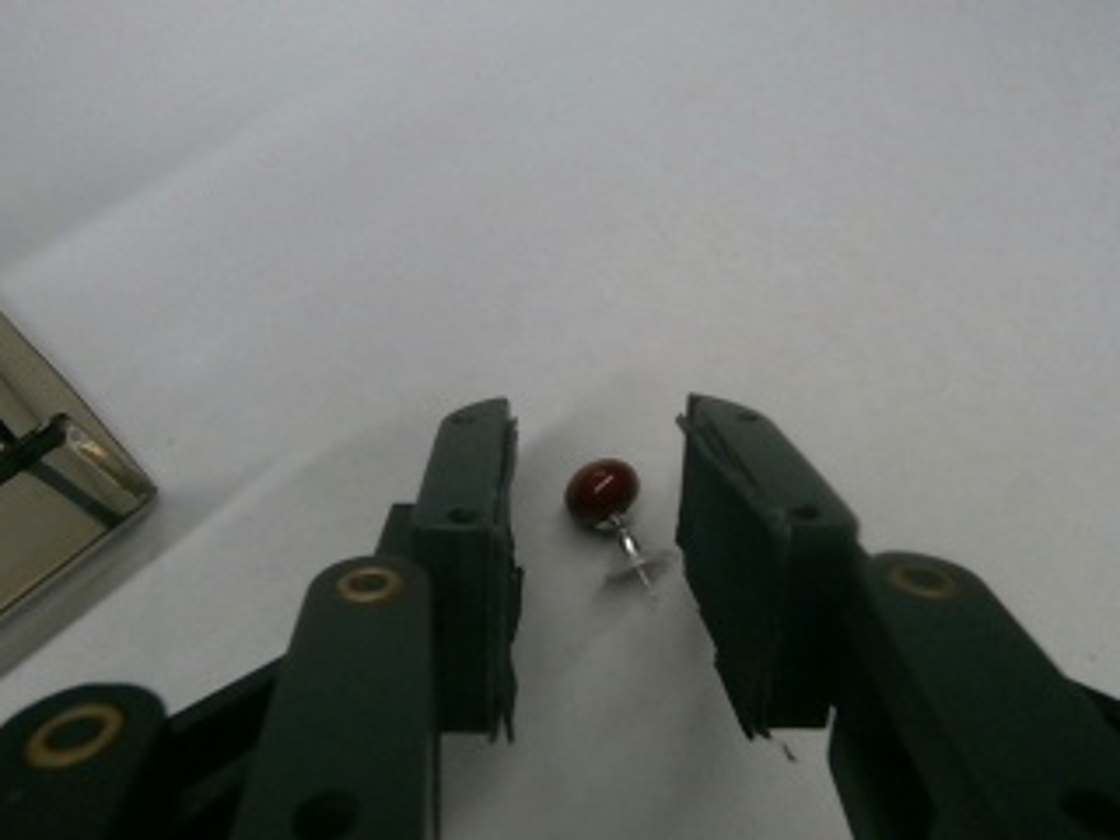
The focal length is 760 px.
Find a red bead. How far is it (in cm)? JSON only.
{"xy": [603, 488], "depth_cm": 10.8}
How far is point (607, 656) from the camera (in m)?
0.108
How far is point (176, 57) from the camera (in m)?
0.148
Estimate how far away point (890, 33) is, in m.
0.165
